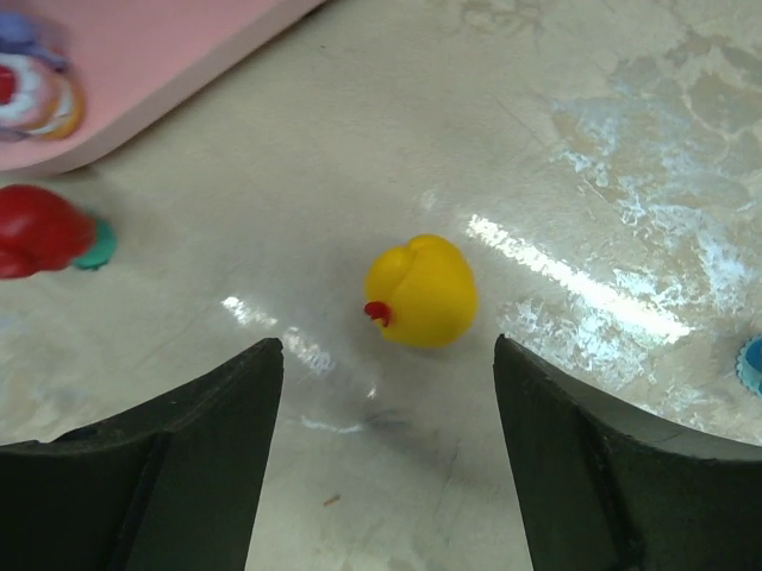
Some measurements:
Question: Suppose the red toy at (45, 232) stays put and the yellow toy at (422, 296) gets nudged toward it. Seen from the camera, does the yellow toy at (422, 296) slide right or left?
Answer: left

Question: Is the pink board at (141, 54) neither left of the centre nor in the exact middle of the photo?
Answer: no

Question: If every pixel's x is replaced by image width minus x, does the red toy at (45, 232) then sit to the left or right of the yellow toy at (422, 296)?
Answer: right

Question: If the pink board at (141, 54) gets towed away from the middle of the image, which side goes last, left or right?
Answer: right

